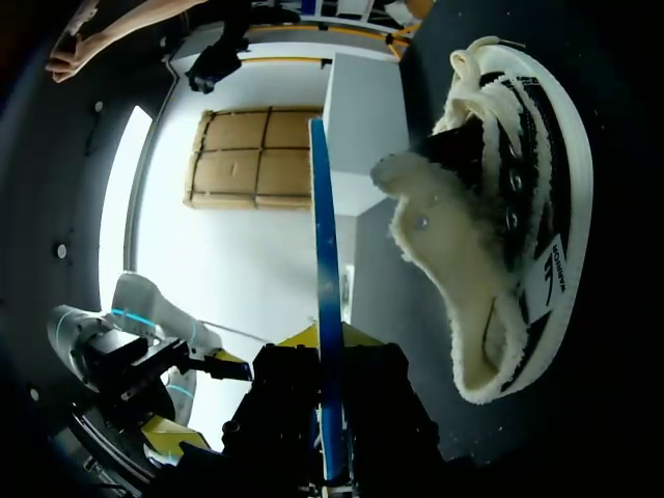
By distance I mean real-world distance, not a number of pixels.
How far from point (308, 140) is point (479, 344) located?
1.526 metres

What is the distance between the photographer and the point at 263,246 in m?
1.484

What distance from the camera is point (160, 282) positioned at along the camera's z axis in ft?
4.558

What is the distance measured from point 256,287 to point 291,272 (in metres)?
0.275

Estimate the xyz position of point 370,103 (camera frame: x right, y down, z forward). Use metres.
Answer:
(0.071, -0.252, 0.326)

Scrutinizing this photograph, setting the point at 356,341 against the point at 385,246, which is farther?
the point at 385,246

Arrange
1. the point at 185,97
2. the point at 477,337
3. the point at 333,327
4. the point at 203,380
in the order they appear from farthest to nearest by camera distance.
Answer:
the point at 185,97 > the point at 203,380 > the point at 477,337 > the point at 333,327

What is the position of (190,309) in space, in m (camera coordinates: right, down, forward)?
(-1.100, 0.502, 1.408)

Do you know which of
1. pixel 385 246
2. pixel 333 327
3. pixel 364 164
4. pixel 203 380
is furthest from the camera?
pixel 203 380

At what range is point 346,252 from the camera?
1.528 m

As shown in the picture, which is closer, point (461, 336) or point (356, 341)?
point (356, 341)

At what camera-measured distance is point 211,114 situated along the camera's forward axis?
4.486 ft

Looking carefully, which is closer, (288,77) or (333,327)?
(333,327)

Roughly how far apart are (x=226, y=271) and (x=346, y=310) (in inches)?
35.07

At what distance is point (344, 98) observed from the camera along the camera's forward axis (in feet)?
1.047

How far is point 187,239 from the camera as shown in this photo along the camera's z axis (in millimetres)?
1434

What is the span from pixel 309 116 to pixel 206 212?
3.423 ft

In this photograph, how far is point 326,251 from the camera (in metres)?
0.087

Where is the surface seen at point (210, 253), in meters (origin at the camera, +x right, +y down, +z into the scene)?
(-0.895, 0.061, 1.449)

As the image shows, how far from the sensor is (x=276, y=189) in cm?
137.7

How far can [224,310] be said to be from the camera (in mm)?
1443

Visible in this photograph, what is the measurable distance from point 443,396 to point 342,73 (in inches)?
20.71

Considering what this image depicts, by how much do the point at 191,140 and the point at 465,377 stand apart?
6.975 feet
